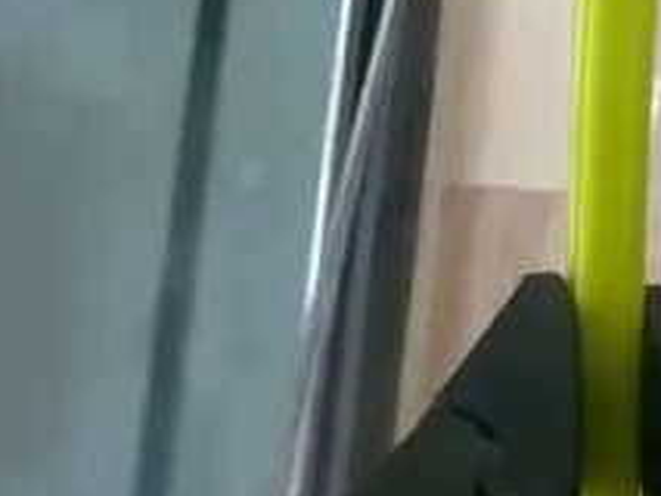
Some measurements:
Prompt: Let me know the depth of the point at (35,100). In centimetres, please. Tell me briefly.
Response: The depth is 228cm.

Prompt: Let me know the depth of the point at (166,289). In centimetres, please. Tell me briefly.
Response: The depth is 184cm.

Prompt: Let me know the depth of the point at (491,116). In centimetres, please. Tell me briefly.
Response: The depth is 33cm.

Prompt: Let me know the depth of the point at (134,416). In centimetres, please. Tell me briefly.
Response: The depth is 182cm.

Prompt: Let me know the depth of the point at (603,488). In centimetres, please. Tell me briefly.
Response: The depth is 9cm.

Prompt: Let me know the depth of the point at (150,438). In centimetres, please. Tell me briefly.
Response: The depth is 178cm.

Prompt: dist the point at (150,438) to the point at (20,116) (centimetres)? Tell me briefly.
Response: Roughly 88cm.

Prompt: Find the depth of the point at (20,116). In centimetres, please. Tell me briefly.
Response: Its depth is about 231cm.

